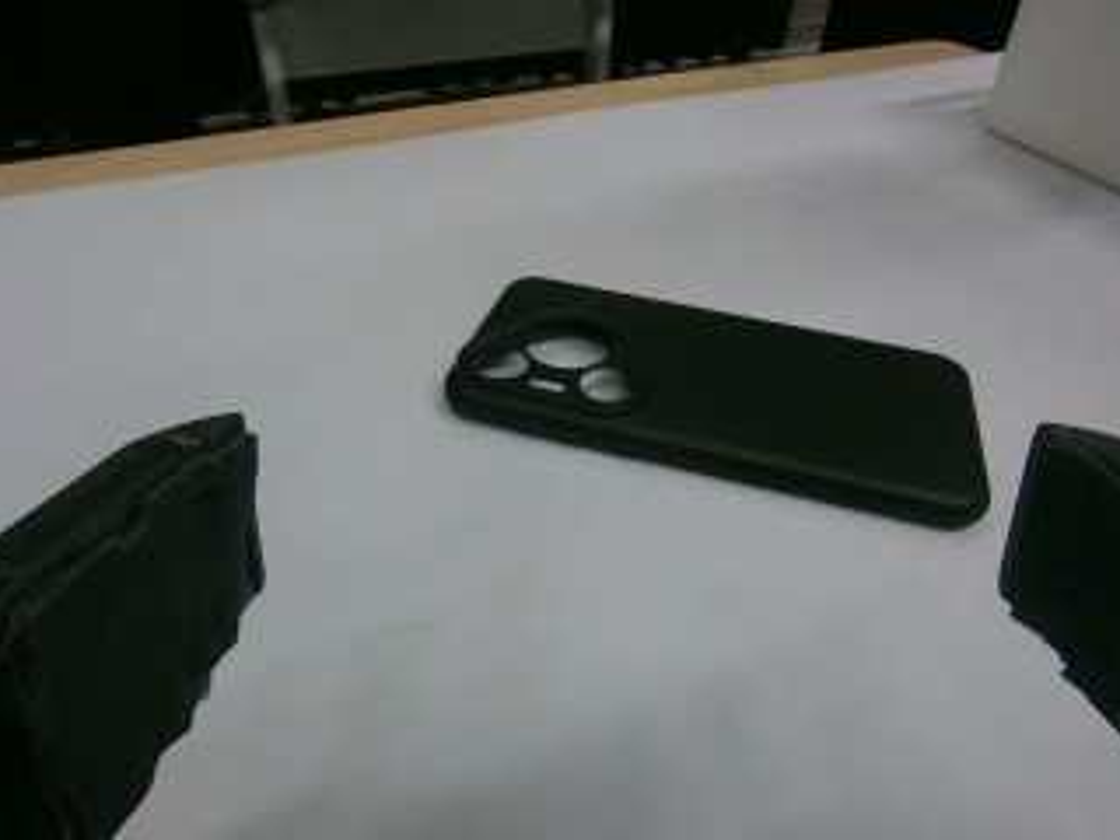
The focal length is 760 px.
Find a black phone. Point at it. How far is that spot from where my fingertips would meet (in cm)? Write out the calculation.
Where the fingertips would meet: pixel (624, 471), depth: about 11.4 cm
Black phone: pixel (719, 397), depth: about 23.7 cm
Forward = object depth - fingertip depth = 23.7 - 11.4 = 12.3 cm
Right of the fingertips: about 4.0 cm
Down from the fingertips: about -1.5 cm
Total distance = sqrt(forward^2 + right^2 + down^2) = sqrt(12.3^2 + 4.0^2 + (-1.5)^2) = 13.0 cm
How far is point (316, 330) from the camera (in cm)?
27.4
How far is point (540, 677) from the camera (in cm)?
17.6
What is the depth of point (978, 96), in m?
0.496
